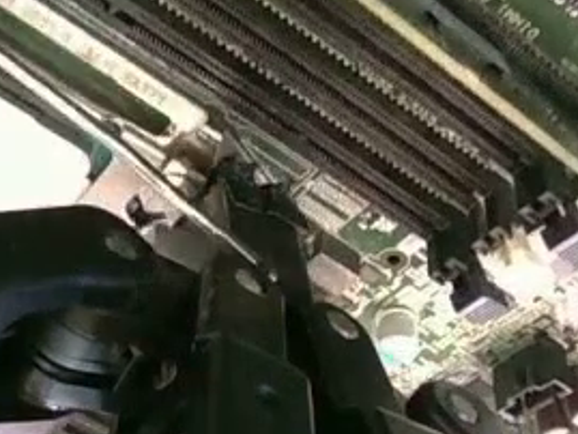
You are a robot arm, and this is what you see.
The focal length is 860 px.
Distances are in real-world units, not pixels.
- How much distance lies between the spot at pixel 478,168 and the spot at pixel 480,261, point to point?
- As the crow flies, the spot at pixel 478,168 to the spot at pixel 480,261 is 1.6 cm.
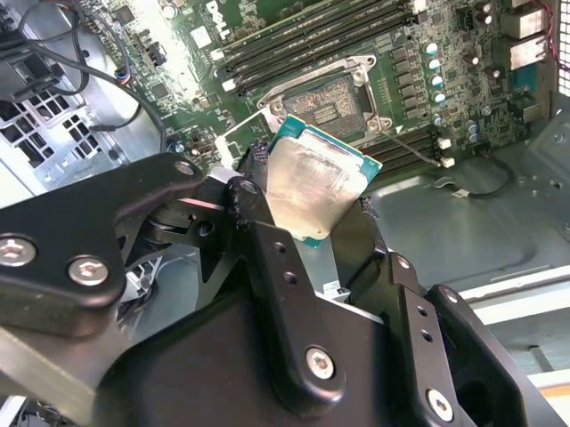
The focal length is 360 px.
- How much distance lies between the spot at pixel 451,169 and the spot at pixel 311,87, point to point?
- As the crow flies, the spot at pixel 451,169 to the spot at pixel 311,87 is 15.2 cm.
